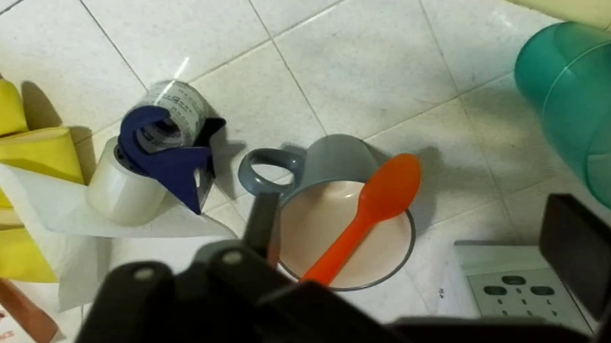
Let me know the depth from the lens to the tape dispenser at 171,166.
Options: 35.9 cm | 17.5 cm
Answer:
35.9 cm
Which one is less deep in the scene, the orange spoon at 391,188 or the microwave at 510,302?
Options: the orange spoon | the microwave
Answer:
the orange spoon
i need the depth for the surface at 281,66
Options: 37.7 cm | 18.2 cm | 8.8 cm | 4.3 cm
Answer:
37.7 cm
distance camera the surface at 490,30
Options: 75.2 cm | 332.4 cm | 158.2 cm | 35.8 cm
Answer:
35.8 cm
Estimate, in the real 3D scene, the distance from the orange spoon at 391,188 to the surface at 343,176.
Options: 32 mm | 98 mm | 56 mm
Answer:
32 mm
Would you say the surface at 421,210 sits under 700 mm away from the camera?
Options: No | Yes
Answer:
Yes
